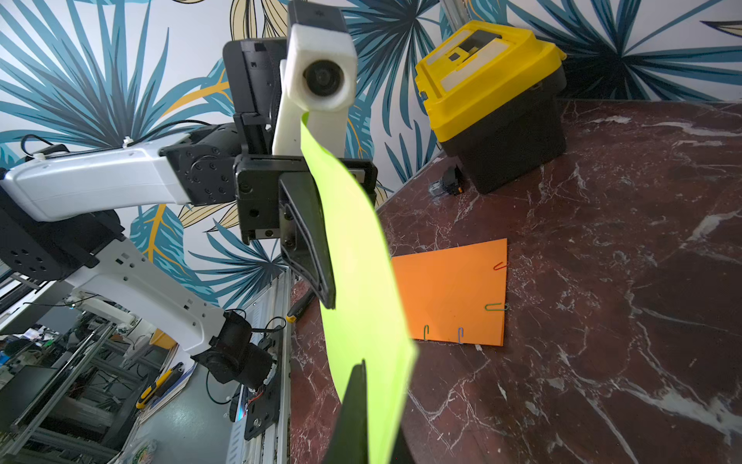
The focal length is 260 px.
Input: How far away from the fingertips is the orange document?
[A] 32 cm
[B] 17 cm
[C] 9 cm
[D] 5 cm
Output: A
